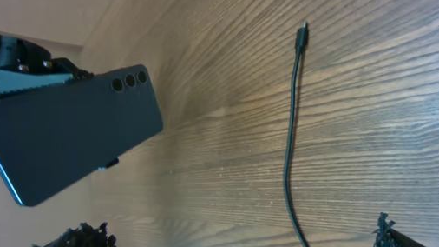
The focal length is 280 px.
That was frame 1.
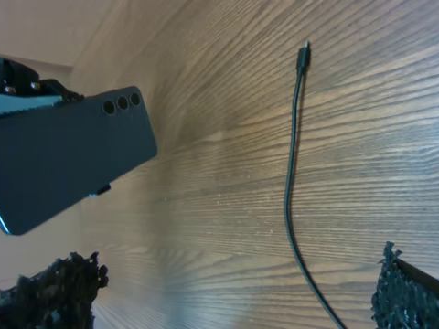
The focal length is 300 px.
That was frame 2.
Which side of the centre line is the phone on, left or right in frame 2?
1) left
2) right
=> 1
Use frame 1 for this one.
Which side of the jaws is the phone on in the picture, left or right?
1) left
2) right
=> 1
